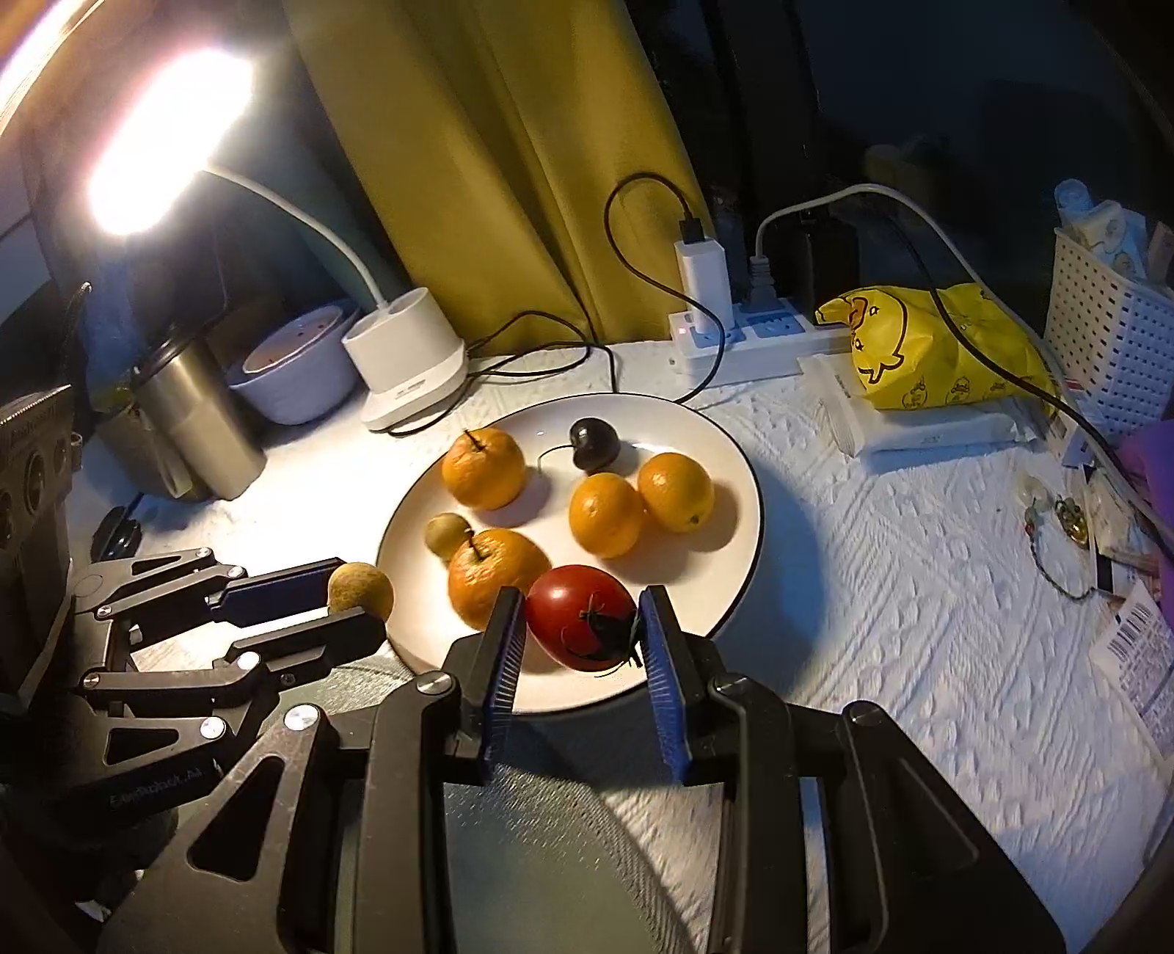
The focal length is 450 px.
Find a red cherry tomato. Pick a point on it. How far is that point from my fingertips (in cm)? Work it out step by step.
Where the fingertips would meet: pixel (585, 604), depth ≈ 12.9 cm
Red cherry tomato: pixel (580, 614), depth ≈ 10.8 cm
Ahead = object depth − fingertip depth = 10.8 − 12.9 = -2.1 cm
Right of the fingertips ≈ -0.1 cm
Down from the fingertips ≈ -0.4 cm
Distance = √(ahead² + right² + down²) = √((-2.1)² + (-0.1)² + (-0.4)²) = 2.1 cm
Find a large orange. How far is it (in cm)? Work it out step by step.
Position in the image: (499, 558)
Edges: (452, 605), (529, 539)
Size in pixels = √((529 − 452)² + (605 − 539)²) = 101 px
Actual size ≈ 4.1 cm
Distance = focal length × actual size ÷ size in pixels = 450 × 4.1 ÷ 101 = 18.3 cm
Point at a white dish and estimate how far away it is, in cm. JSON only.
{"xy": [706, 568], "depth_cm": 17.9}
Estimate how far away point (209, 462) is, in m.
0.307
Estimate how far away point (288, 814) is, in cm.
4.2
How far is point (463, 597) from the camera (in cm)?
16.6
